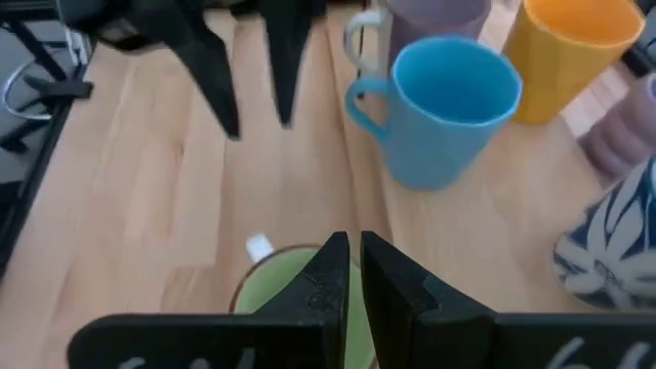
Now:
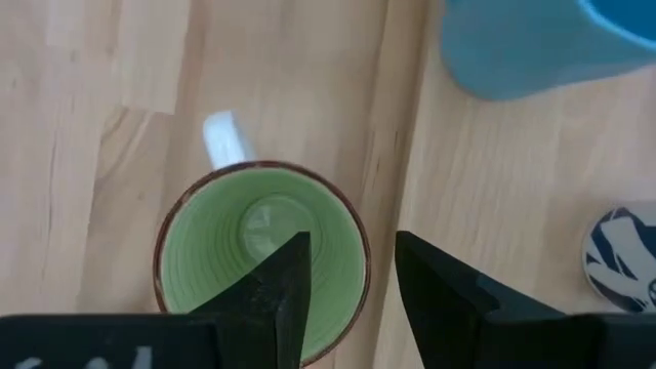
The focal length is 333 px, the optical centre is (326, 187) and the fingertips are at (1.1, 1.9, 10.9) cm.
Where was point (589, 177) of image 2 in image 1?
[529, 224]
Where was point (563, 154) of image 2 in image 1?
[501, 212]
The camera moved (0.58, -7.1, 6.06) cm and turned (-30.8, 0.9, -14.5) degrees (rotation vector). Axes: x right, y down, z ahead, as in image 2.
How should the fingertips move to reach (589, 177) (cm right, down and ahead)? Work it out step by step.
Same point in image 1: (529, 224)
Lens distortion: small
Corrected for the turn = (529, 224) rotated by (30.8, -0.9, 14.5) degrees = (538, 93)
Parallax in y = 93 − 177 = -84 px
Pixels from centre = 93 − 187 = -94 px
Depth = (focal length × move down − pixels from centre × move ahead) ÷ parallax = (333 × (-7.1) − (-94) × 6.06) ÷ (-84) = (-2364.3 − (-569.64)) ÷ (-84) = -1794.66 ÷ (-84) = 21.4 cm
Right of the camera ≈ 17.2 cm
Down from the camera ≈ -0.6 cm
From the fingertips = (right, down, depth) − fingertips = (17.2, -0.6, 21.4) − (1.1, 1.9, 10.9) = (16.1, -2.5, 10.5) cm
Would closing now pinch that exact spot? no
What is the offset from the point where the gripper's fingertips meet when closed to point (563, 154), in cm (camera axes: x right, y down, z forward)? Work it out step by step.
Same point in image 1: (501, 212)
Lens distortion: small
Corrected for the turn = (501, 212) rotated by (30.8, -0.9, 14.5) degrees = (518, 73)
Parallax in y = 73 − 154 = -81 px
Pixels from centre = 73 − 187 = -114 px
Depth = (focal length × move down − pixels from centre × move ahead) ÷ parallax = (333 × (-7.1) − (-114) × 6.06) ÷ (-81) = (-2364.3 − (-690.84)) ÷ (-81) = -1673.46 ÷ (-81) = 20.7 cm
Right of the camera ≈ 14.9 cm
Down from the camera ≈ -2.1 cm
From the fingertips = (right, down, depth) − fingertips = (14.9, -2.1, 20.7) − (1.1, 1.9, 10.9) = (13.8, -4.0, 9.8) cm
Would closing now pinch that exact spot? no
